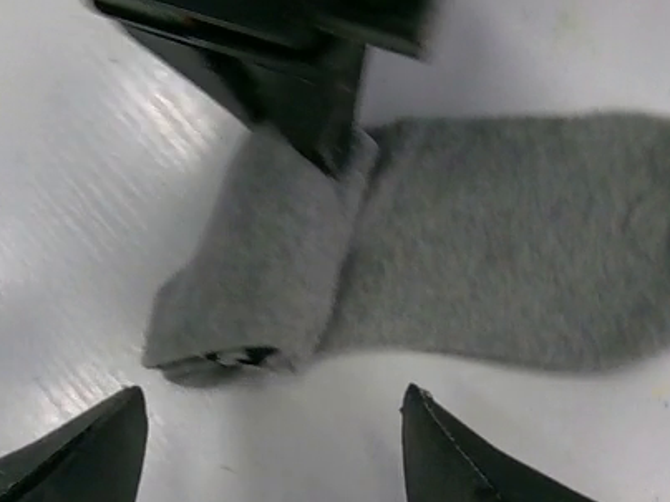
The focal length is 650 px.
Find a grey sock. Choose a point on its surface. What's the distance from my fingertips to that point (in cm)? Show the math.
Where the fingertips would meet: at (270, 409), depth ≈ 14.9 cm
Grey sock: at (576, 244), depth ≈ 21.2 cm
Forward = object depth − fingertip depth = 21.2 − 14.9 = 6.3 cm
Right of the fingertips ≈ 9.7 cm
Down from the fingertips ≈ -4.6 cm
Distance = √(forward² + right² + down²) = √(6.3² + 9.7² + (-4.6)²) = 12.4 cm
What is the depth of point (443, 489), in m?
0.105
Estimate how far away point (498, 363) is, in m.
0.211
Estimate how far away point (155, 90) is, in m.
0.217
